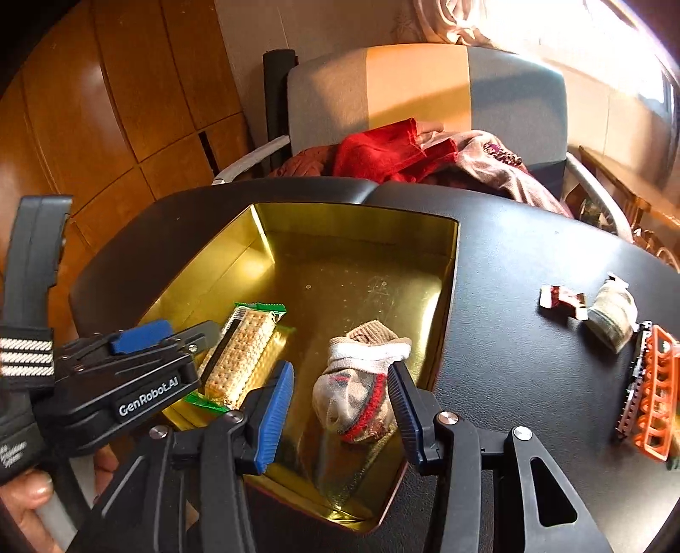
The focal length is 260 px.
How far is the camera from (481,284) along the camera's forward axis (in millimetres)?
251

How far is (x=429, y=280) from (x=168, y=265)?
1.396 feet

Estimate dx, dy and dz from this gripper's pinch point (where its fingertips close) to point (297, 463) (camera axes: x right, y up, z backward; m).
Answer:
(-0.031, -0.085, -0.034)

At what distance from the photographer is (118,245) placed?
1.849ft

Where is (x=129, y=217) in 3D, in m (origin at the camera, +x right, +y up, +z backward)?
(-0.878, 0.338, -0.795)

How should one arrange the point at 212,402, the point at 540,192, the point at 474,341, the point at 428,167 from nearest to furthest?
the point at 212,402, the point at 474,341, the point at 540,192, the point at 428,167

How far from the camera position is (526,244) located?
0.927ft

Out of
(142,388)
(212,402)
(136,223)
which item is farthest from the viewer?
(136,223)

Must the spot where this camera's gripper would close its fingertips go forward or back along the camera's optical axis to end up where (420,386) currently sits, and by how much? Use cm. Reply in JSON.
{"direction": "forward", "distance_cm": 5.8}

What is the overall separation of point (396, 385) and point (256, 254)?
0.281 metres

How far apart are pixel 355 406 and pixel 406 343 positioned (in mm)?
62

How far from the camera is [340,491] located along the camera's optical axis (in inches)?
5.73

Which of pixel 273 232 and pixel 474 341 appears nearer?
pixel 474 341

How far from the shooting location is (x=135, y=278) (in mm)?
398

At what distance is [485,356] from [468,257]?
5.15 inches

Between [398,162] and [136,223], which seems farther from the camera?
[136,223]

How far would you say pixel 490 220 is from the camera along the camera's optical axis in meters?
0.326

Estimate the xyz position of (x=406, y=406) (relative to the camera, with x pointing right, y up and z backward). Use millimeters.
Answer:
(24, -39, -86)

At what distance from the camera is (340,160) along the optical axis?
67.8 centimetres

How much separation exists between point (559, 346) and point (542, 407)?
69 millimetres

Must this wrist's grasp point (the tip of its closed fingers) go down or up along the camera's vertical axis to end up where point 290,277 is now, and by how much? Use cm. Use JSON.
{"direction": "up", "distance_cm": 5.9}

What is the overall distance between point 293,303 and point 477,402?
195mm

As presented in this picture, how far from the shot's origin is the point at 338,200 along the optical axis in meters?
0.419

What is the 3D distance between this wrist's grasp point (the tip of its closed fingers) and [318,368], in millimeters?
89

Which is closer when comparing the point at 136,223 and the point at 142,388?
the point at 142,388

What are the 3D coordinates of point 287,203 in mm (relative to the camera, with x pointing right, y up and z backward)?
(-65, 121, -316)

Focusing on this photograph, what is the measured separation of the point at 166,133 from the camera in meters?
0.824
